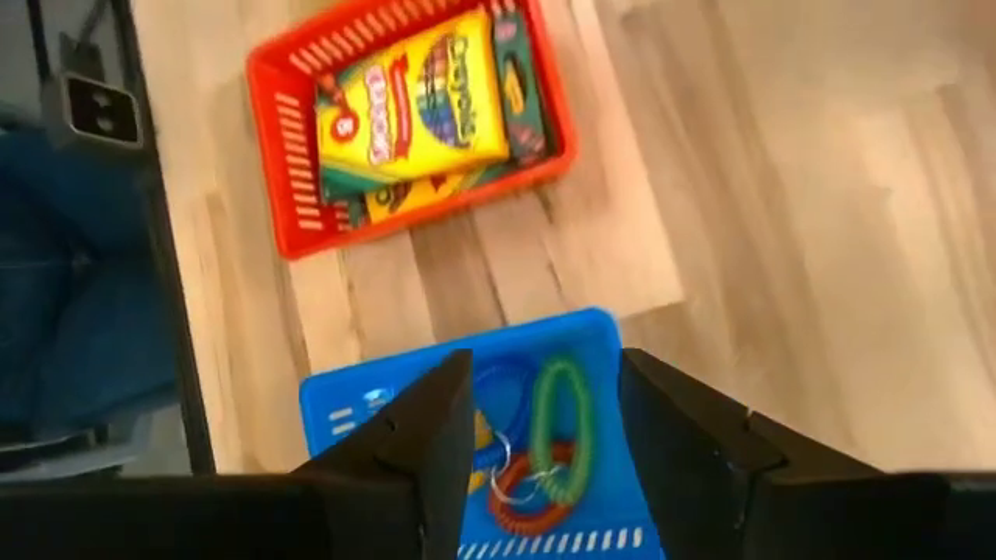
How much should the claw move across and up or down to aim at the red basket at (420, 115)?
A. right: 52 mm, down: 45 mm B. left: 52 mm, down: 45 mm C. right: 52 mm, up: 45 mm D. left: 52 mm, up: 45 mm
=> D.
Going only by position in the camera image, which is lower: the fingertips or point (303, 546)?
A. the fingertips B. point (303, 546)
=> B.
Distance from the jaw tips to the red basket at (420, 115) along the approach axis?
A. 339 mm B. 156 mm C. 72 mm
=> B.
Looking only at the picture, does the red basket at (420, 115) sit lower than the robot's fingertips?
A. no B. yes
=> A.
